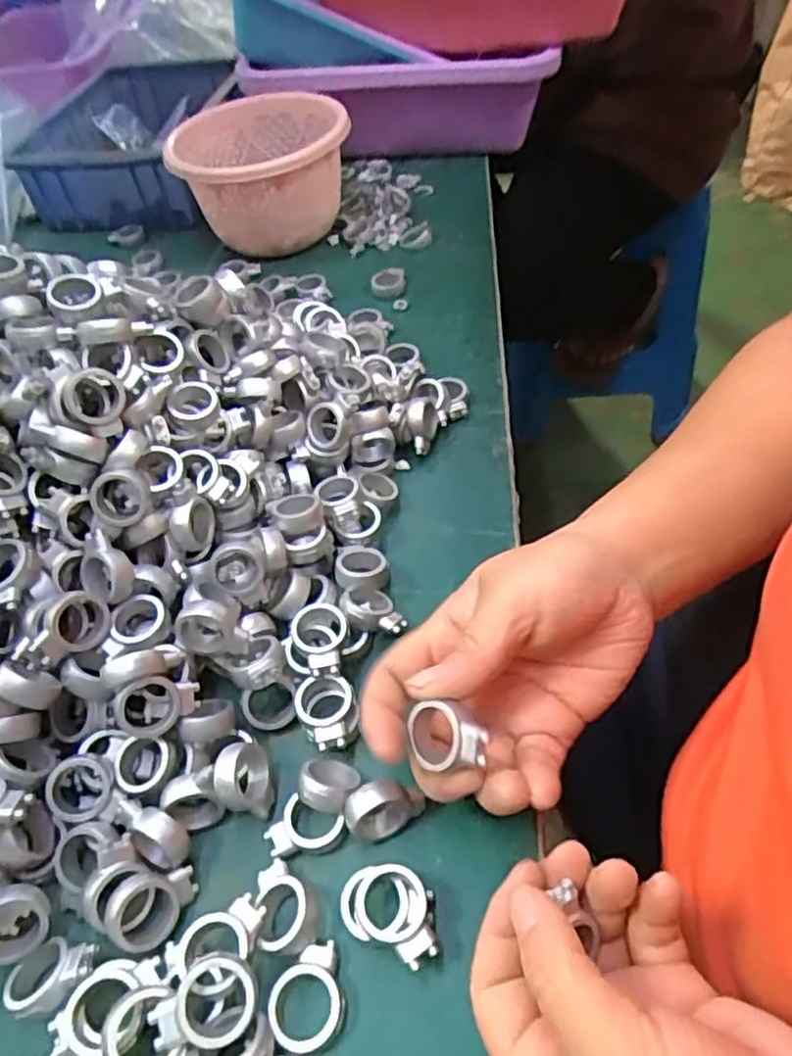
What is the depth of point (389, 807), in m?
0.270
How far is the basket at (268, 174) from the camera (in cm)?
56.6
